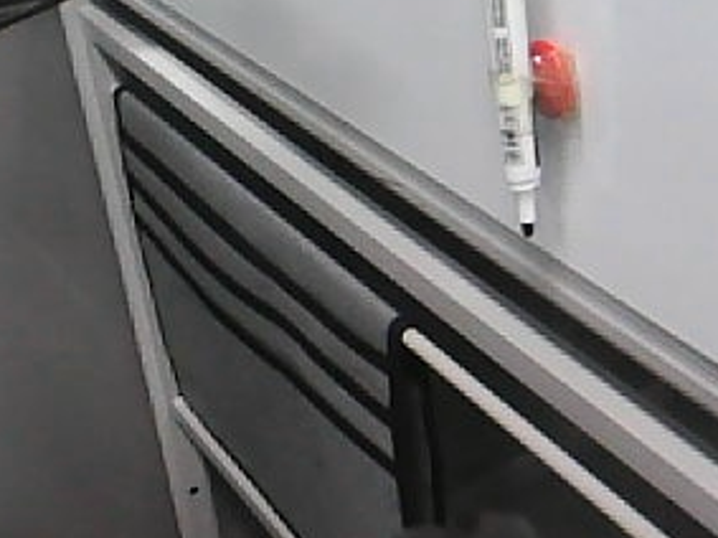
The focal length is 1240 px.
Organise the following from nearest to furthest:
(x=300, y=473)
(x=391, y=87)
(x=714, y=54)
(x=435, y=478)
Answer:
(x=714, y=54) → (x=391, y=87) → (x=435, y=478) → (x=300, y=473)

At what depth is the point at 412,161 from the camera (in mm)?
573

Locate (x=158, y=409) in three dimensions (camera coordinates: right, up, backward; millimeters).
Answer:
(-183, -129, -1163)

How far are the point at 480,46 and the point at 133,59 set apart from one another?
417 millimetres

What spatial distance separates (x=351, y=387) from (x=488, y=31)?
12.60 inches

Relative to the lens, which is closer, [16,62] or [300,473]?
[300,473]

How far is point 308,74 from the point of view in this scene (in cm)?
63.6

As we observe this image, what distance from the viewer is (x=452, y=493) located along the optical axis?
69.8 centimetres

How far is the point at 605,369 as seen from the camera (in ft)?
1.636

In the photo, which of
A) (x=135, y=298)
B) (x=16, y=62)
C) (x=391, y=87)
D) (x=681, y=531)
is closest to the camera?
(x=681, y=531)

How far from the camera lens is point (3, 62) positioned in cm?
96.6

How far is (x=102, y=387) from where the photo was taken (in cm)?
115.5

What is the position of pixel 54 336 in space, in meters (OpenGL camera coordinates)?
(-0.261, -0.058, -1.105)

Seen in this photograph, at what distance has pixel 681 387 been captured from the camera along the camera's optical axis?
444 millimetres

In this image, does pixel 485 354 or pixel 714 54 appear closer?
pixel 714 54

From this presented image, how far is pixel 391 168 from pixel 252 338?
0.288 meters

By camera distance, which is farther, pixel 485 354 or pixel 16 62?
pixel 16 62

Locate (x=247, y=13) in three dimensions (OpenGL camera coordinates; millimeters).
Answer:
(-59, 136, -675)

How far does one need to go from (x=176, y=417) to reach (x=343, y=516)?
0.355 metres

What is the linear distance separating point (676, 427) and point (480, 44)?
169mm

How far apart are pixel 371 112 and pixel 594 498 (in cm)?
20.7

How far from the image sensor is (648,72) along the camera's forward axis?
0.408 meters

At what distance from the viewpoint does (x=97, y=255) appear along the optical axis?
1.081 metres
